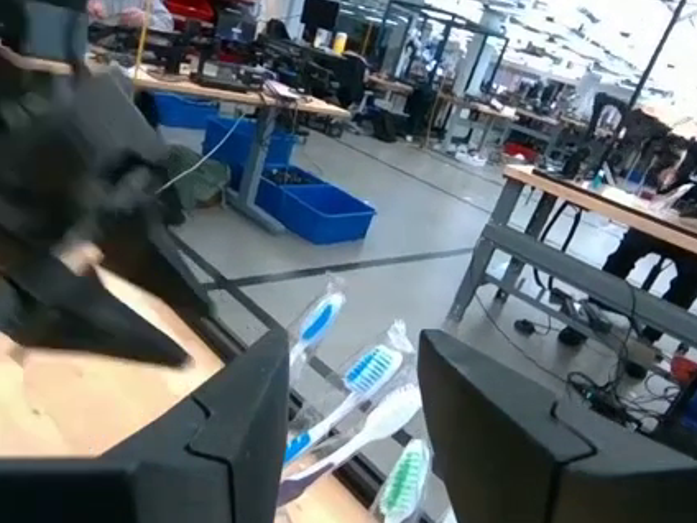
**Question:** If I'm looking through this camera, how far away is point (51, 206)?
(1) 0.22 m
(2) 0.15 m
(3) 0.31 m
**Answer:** 1

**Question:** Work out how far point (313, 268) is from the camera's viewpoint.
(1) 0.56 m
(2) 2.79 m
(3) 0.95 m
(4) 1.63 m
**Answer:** 2

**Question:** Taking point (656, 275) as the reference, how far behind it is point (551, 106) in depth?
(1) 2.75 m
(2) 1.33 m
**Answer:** 1

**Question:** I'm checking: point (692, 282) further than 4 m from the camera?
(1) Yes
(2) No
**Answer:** 2

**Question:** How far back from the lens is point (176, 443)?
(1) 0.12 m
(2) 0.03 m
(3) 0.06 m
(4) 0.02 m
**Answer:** 3

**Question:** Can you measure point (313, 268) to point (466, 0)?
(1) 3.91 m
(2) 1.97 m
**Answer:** 1

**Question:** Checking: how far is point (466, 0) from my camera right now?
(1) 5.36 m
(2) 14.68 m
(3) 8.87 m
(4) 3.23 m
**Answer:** 1

